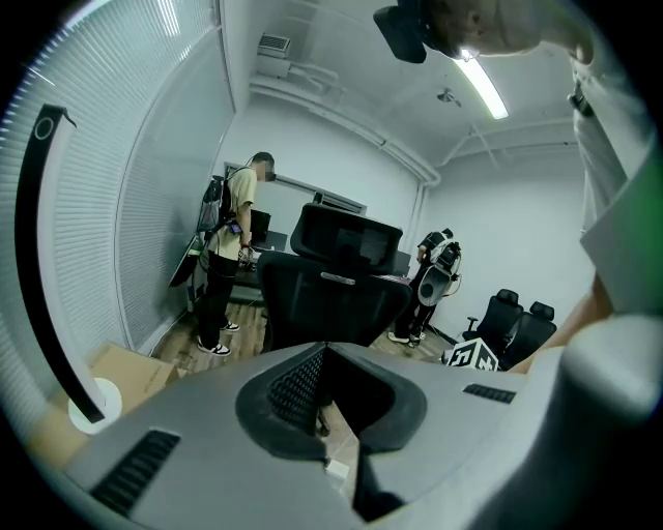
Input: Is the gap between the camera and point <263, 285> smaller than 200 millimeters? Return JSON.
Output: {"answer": false}
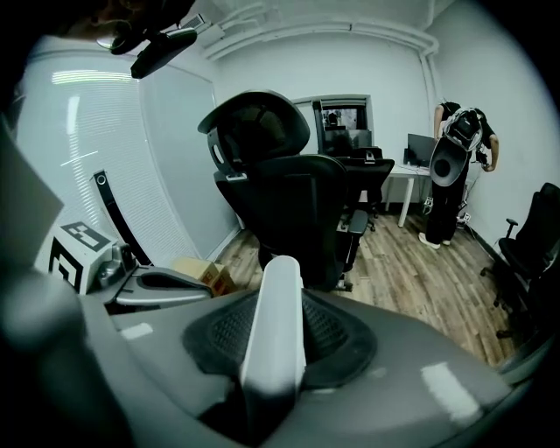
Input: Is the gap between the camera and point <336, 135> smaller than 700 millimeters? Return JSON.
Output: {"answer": false}
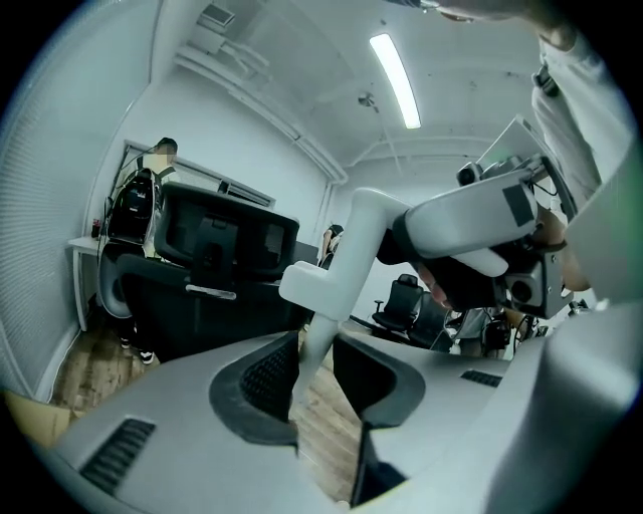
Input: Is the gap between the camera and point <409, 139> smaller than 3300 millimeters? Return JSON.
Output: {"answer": true}
